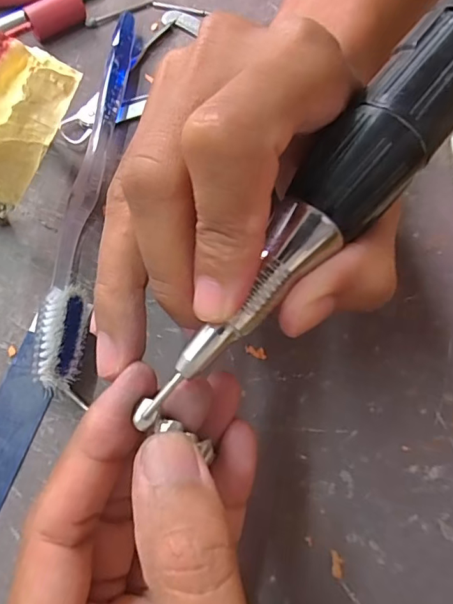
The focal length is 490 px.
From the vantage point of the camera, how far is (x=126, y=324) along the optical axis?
12.9 centimetres

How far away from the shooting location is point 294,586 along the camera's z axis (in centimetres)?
17.8

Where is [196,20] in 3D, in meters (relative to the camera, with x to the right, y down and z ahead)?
(-0.016, -0.152, 0.247)

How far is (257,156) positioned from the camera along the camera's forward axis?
0.327 ft

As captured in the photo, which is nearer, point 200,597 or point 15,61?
point 200,597

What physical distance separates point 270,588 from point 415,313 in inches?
4.38

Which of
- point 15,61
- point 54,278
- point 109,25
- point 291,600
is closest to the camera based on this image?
point 15,61

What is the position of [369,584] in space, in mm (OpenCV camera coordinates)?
(45, 89, 180)

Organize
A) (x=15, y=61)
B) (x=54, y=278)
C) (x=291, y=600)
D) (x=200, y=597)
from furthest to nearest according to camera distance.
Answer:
(x=54, y=278)
(x=291, y=600)
(x=15, y=61)
(x=200, y=597)

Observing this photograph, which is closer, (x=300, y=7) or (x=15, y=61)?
(x=15, y=61)

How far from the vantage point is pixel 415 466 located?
191 millimetres

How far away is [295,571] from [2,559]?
99 millimetres

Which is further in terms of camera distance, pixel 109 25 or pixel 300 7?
pixel 109 25

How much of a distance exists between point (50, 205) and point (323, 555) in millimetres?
172

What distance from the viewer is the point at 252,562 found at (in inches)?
7.05

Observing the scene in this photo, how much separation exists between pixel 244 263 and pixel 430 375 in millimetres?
119

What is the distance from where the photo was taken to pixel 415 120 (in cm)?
12.7

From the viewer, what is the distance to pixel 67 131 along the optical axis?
225 millimetres

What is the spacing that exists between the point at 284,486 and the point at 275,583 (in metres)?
0.029

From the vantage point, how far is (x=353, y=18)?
194 millimetres

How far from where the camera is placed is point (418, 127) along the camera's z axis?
128mm

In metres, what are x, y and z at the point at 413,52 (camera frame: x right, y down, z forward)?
(0.050, -0.068, 0.132)
